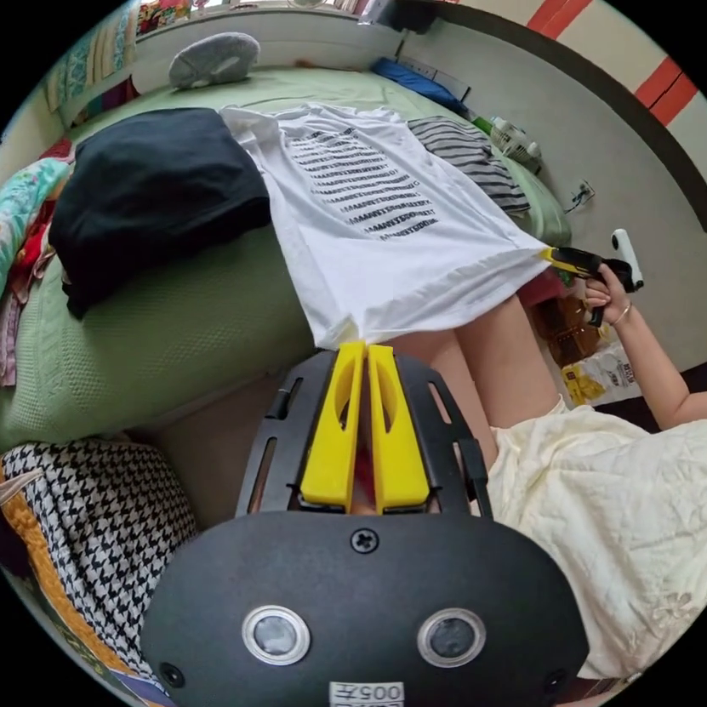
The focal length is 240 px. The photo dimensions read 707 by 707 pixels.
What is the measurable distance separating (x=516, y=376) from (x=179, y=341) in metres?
0.586

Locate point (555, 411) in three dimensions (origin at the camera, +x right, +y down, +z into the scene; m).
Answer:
(0.409, 0.116, 0.366)

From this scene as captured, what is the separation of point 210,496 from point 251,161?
3.296 feet

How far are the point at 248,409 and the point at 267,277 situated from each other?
24.15 inches

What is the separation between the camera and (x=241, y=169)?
309 millimetres

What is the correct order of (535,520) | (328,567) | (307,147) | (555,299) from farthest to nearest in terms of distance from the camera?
(555,299)
(307,147)
(535,520)
(328,567)

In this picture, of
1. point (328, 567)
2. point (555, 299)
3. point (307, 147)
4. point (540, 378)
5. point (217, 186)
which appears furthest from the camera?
point (555, 299)

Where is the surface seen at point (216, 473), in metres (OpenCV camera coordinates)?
(-0.512, 0.434, 0.734)

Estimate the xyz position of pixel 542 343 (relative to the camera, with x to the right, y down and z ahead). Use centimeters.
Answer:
(133.7, -8.1, 136.6)

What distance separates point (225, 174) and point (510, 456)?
0.651 metres

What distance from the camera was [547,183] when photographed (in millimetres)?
952

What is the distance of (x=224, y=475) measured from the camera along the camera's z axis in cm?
74.2

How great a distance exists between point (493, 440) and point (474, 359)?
149mm

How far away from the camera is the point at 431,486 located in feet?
0.205

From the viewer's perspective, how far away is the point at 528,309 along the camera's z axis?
4.534 feet

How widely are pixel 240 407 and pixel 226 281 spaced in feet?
1.980

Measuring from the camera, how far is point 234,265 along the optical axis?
14.62 inches

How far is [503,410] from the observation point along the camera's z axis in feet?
1.260

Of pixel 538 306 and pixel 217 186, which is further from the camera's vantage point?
pixel 538 306

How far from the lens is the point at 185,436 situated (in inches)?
28.82

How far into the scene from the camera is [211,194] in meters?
0.282

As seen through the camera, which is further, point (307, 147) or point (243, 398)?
point (243, 398)

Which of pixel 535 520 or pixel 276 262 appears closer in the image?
pixel 535 520
